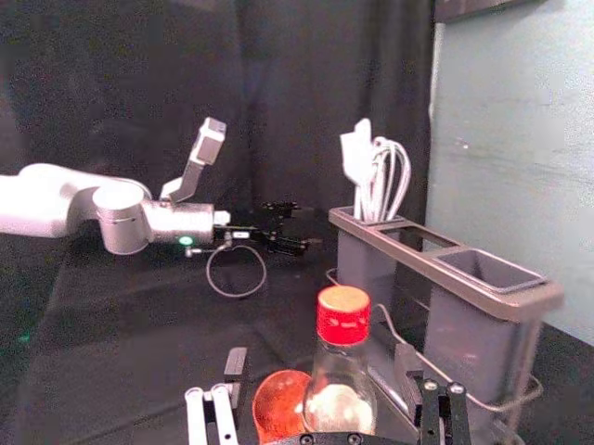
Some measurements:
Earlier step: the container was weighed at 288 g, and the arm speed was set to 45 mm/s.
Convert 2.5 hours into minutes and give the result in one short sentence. 2.5 hours is 150 minutes.
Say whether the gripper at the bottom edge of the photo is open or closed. The gripper is open, with its fingers spread apart.
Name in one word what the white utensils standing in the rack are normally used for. Cooking
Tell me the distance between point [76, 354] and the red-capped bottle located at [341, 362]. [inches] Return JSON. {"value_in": 14.5}
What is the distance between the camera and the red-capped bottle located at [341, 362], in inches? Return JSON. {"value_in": 8.0}
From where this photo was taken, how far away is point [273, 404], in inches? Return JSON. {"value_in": 13.2}
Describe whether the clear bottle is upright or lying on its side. It is upright.
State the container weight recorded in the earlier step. 288 g
